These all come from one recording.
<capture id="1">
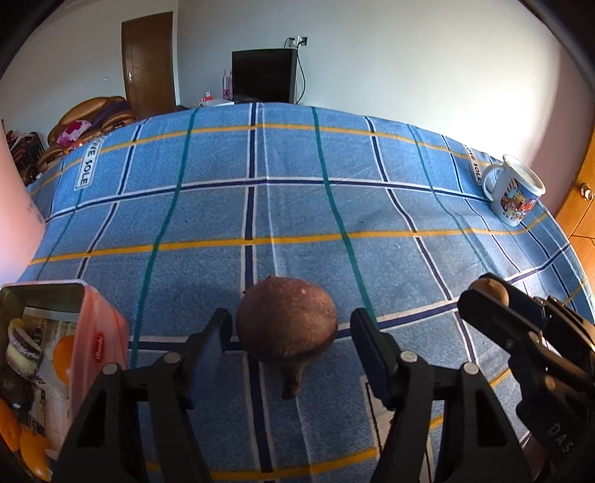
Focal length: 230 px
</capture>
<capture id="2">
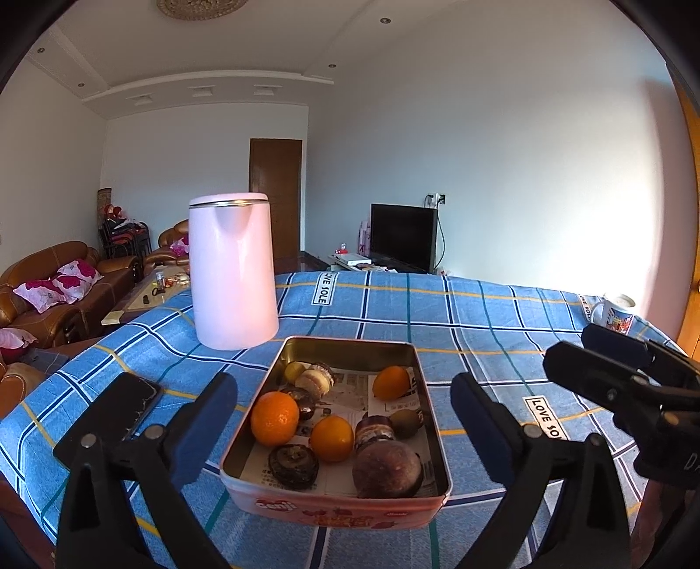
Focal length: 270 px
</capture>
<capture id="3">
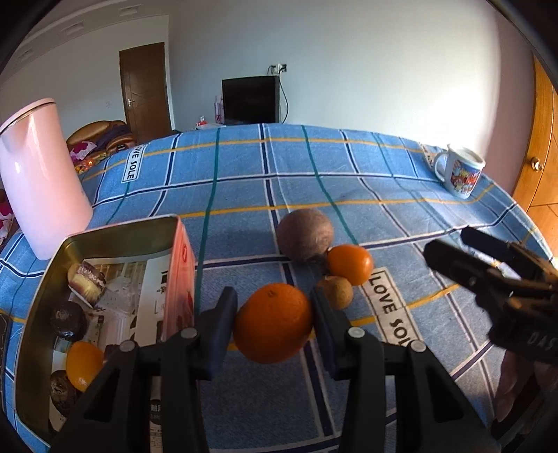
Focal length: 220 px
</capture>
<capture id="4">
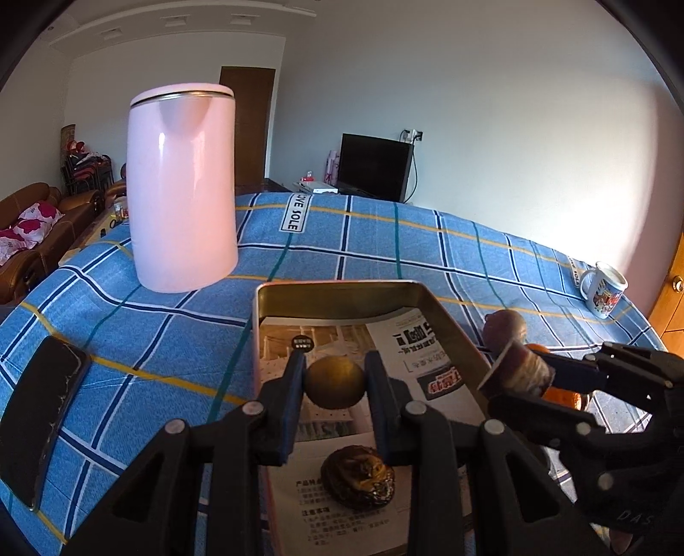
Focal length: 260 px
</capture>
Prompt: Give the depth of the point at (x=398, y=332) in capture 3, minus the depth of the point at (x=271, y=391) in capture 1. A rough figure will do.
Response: 29 mm

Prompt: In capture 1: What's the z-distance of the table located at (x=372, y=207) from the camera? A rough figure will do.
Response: approximately 218 mm

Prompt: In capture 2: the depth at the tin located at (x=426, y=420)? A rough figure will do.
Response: approximately 212 mm

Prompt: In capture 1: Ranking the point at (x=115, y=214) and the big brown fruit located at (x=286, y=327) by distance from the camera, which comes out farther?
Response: the point at (x=115, y=214)

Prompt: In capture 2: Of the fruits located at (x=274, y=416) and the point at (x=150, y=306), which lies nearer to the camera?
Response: the fruits located at (x=274, y=416)

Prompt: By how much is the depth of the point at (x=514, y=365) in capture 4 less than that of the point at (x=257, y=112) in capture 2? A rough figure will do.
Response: 3281 mm

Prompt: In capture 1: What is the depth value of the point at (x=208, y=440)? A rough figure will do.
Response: approximately 84 mm

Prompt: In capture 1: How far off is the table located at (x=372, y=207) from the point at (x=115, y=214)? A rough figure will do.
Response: approximately 269 mm

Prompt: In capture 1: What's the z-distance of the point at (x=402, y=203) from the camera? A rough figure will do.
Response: approximately 231 mm

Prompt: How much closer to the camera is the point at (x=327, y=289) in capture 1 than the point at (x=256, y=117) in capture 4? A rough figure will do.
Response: 3215 mm

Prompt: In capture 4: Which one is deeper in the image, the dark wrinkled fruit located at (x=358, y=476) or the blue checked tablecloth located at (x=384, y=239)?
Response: the blue checked tablecloth

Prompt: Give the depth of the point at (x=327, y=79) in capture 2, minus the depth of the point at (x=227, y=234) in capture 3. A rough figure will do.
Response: 2579 mm

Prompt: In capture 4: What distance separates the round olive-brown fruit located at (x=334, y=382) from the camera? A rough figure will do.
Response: approximately 102 mm

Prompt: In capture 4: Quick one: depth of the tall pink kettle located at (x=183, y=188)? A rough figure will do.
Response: approximately 204 mm

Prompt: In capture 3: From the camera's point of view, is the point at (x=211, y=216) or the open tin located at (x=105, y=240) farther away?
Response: the point at (x=211, y=216)

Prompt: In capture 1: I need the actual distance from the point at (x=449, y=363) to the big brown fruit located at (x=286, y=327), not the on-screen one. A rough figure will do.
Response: approximately 124 mm

